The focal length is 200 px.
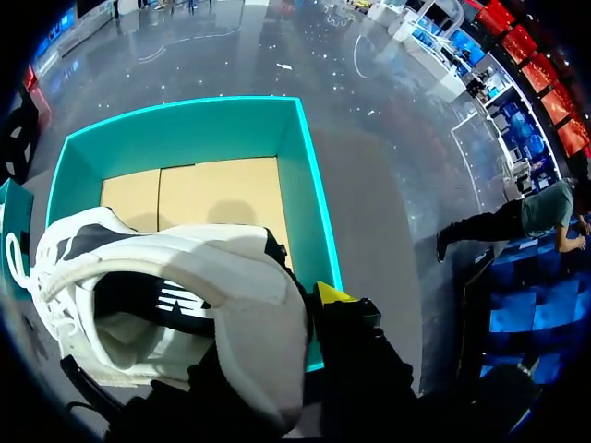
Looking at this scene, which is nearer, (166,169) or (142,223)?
(142,223)

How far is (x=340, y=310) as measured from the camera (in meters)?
0.077

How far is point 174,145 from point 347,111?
413 mm

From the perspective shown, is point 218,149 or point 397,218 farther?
point 397,218

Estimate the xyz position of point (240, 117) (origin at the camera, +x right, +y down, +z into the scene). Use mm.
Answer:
(-74, -124, 224)

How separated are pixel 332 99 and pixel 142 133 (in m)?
0.442

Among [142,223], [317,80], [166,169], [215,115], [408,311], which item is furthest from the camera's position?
[317,80]

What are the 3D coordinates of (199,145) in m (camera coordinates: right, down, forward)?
(-0.147, -0.101, 0.253)

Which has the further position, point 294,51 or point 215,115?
point 294,51

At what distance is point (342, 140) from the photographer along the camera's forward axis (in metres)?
0.407

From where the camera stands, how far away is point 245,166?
316 mm

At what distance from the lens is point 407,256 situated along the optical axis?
0.372 m

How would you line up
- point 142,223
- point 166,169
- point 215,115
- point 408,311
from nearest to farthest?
point 215,115 < point 142,223 < point 166,169 < point 408,311

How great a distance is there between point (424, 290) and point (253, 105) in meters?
1.069

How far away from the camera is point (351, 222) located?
0.354 metres

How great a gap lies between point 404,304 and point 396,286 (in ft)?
0.166

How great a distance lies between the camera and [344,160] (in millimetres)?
392

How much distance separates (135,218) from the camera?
0.791ft

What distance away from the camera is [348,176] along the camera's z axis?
1.253ft

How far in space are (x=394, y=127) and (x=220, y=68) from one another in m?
0.542

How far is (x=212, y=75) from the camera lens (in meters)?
0.373

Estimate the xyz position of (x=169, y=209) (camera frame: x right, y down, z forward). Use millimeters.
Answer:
(-204, -7, 264)

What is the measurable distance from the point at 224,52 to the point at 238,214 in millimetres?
519
